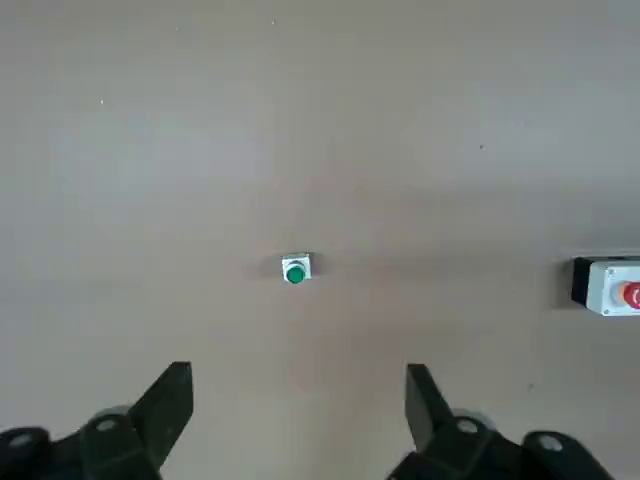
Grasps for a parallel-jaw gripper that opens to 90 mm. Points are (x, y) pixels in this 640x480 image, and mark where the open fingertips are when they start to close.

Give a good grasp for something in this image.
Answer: [[293, 247], [299, 287]]

